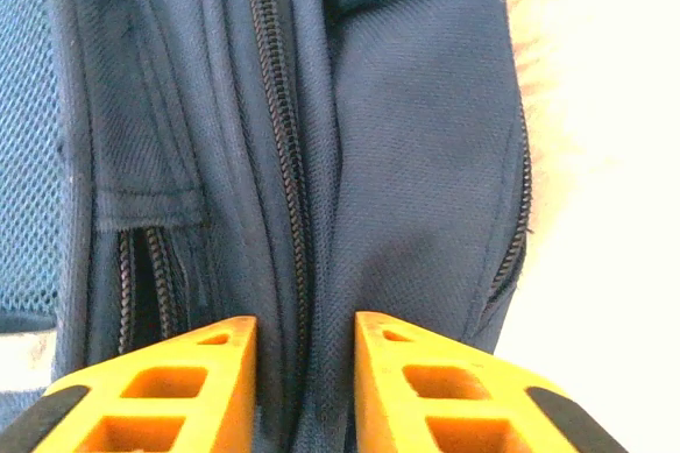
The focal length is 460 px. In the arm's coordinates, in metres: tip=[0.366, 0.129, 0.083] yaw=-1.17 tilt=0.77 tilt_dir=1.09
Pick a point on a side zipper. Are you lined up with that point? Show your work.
Side zipper: pixel (277, 126)
Where the gripper would land, going straight down: (308, 336)
Error right in the image ≈ -0.002 m
Error up in the image ≈ 0.042 m
Image right, in the arm's axes = (cos(yaw), sin(yaw)) = (cos(-1.17), sin(-1.17)) = (0.390, -0.921)
Image up, in the arm's axes = (-sin(yaw), cos(yaw)) = (0.921, 0.390)
Move = error right × image right + error up × image up = -0.002 × (0.390, -0.921) + 0.042 × (0.921, 0.390) = (0.038, 0.018) m
Goal = tip + move = (0.366, 0.129) + (0.038, 0.018) = (0.404, 0.147) m
Length of the move = √(0.038² + 0.018²) = 0.042 m
Lined up (within 0.02 m)? 0.042 ≥ 0.02, so no
